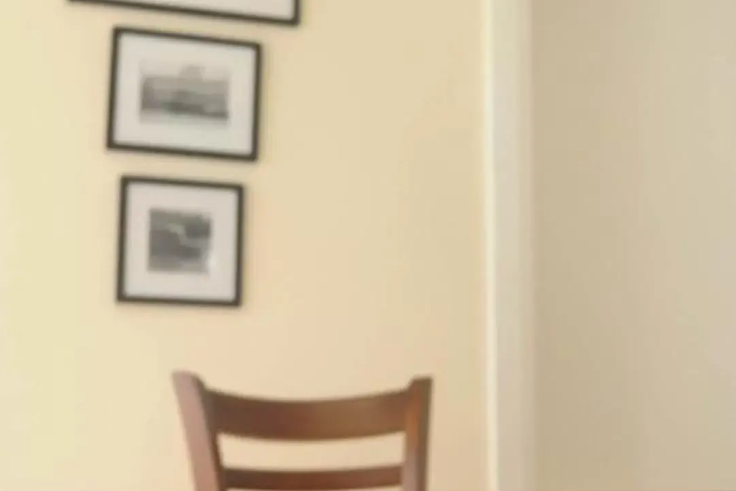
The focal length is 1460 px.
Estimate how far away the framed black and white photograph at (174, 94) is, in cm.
281.6
